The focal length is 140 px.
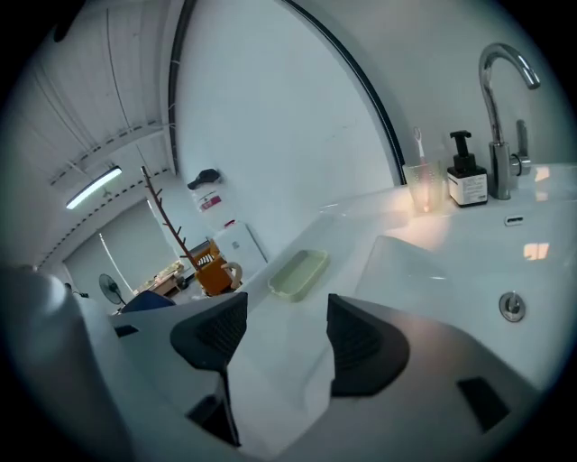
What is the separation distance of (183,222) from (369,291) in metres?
4.408

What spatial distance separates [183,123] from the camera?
1.185 metres

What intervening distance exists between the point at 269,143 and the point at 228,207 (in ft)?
2.501

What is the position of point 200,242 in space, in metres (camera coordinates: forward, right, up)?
(3.573, -2.573, -0.381)

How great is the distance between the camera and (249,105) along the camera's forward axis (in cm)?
47.4

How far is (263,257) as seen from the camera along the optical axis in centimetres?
126.8

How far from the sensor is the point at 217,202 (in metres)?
1.063

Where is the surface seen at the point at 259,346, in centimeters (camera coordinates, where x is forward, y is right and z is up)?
(13.6, -3.6, -14.7)

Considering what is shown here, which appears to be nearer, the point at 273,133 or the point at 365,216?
the point at 365,216

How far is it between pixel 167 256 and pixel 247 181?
4.009 meters

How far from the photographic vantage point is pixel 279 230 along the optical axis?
32.94 inches

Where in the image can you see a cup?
[424,188]

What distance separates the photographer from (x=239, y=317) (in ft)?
0.256

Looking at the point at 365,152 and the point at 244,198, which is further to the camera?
the point at 244,198

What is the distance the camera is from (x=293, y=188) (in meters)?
0.573

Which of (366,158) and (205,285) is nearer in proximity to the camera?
(366,158)

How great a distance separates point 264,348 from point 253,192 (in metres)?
0.809

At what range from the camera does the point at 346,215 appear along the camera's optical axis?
41.8cm
